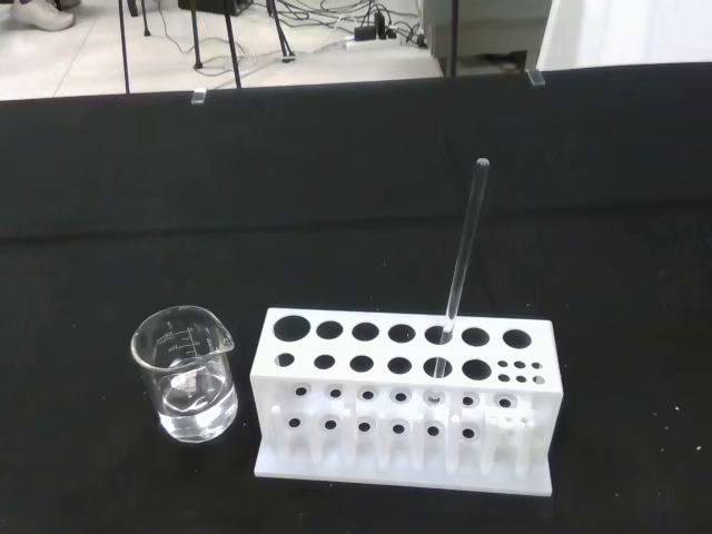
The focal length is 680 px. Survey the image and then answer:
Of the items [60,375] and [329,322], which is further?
[60,375]

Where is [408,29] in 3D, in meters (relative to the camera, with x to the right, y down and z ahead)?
(0.206, -0.995, 2.843)

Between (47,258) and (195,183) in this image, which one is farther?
(195,183)

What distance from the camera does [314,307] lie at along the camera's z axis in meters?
0.675

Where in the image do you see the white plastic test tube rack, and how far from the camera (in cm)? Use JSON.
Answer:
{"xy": [402, 391], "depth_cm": 50.7}

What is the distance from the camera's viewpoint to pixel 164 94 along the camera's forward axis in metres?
1.004

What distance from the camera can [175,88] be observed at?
256.9 cm

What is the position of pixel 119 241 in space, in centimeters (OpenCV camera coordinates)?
(-26.6, -2.9, 75.8)

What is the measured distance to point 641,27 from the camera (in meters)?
1.532

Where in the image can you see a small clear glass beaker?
(186, 372)

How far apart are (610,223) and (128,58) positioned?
97.49 inches

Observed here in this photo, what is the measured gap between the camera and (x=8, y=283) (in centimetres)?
71.4

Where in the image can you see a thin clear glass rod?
[462, 254]

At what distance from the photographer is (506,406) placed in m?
0.512

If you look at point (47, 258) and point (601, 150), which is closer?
point (47, 258)

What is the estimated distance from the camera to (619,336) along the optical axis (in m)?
0.636

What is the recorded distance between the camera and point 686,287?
68.0 cm

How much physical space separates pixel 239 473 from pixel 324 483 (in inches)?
2.69

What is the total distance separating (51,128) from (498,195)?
61.1 cm
